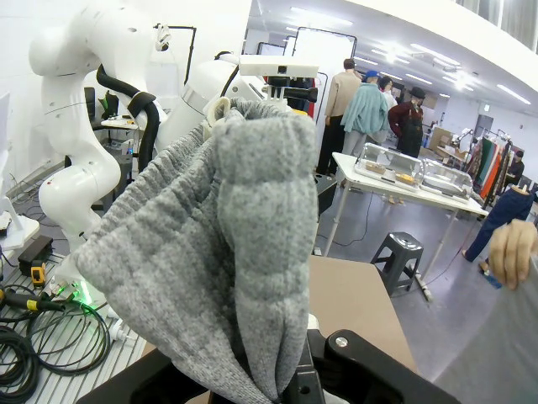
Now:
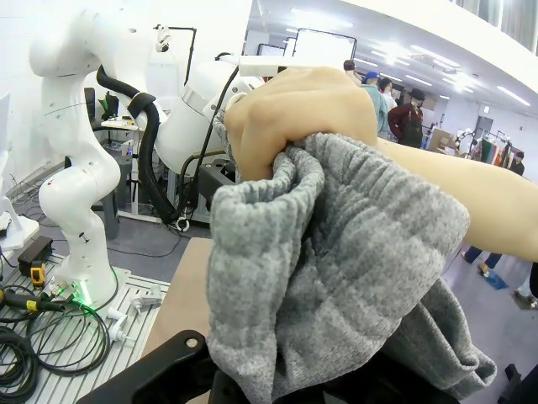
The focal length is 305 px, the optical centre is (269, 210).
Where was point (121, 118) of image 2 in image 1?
[121, 117]
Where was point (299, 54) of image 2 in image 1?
[299, 53]
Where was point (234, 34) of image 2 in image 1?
[234, 32]
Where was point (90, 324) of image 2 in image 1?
[90, 323]
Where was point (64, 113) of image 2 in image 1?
[64, 112]
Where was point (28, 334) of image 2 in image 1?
[28, 334]
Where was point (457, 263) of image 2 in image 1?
[458, 261]
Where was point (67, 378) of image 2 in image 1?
[68, 377]
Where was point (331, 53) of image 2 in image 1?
[331, 52]
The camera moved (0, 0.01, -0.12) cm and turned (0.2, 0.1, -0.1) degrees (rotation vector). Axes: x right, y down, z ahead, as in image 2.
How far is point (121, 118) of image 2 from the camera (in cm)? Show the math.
In image 1: (121, 117)
Lens distortion: too large to triangulate
Estimated depth: about 231.7 cm
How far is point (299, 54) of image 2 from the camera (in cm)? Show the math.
In image 1: (299, 53)
Lens distortion: too large to triangulate
Estimated depth: about 395.5 cm
